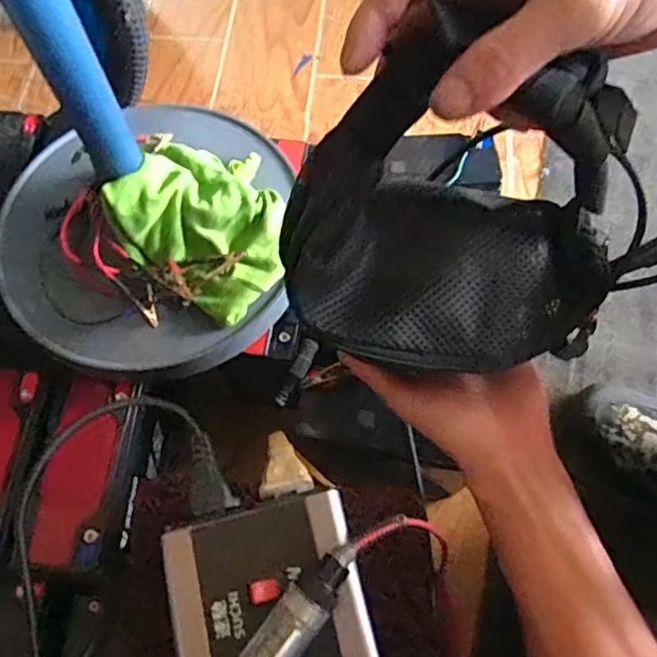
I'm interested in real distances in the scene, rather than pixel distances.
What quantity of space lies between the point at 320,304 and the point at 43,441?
1.222 ft

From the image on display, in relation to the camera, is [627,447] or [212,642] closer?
[212,642]

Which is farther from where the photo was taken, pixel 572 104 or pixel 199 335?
pixel 199 335

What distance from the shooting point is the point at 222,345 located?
0.533 metres

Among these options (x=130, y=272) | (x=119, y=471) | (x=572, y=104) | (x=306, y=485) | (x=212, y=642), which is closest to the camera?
(x=572, y=104)

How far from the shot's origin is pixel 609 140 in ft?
0.881

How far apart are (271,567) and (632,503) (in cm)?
45.2

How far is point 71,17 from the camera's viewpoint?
370 millimetres

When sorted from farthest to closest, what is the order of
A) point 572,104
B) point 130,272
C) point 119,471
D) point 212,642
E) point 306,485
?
point 119,471
point 130,272
point 306,485
point 212,642
point 572,104

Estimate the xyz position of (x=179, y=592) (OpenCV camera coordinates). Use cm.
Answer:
(-8.0, 14.2, 32.0)

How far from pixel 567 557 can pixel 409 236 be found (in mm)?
206

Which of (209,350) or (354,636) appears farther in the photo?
(209,350)

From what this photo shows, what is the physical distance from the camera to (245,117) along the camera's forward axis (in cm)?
87.9

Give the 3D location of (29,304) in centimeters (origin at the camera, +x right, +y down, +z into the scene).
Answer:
(-27.1, -2.2, 54.0)

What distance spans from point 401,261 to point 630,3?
0.176 metres

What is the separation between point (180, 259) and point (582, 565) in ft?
1.247

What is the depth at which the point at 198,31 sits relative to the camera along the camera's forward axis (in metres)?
0.966

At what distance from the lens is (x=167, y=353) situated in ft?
1.703

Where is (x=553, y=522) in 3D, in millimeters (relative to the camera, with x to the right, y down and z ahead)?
(133, 115, 351)

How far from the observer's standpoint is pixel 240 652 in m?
0.305

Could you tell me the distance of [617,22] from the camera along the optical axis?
0.214m

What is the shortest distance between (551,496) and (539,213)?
0.169 m

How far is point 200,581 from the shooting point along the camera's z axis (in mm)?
321
